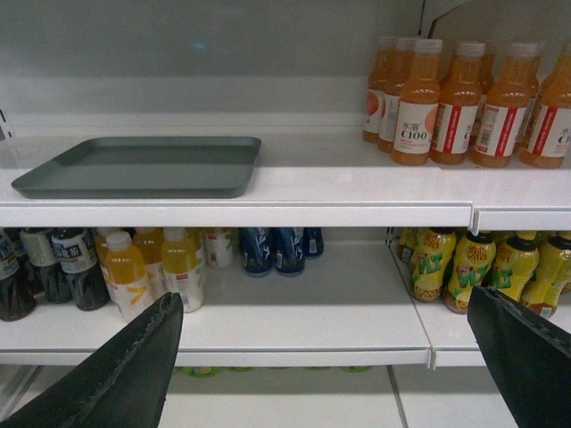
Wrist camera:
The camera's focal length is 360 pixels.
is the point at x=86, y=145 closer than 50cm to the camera no
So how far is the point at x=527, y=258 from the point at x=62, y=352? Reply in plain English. I get 86cm.
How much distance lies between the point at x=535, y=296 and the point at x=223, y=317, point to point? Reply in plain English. Straight line: 61cm.
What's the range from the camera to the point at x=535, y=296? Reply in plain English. It's 69cm away.
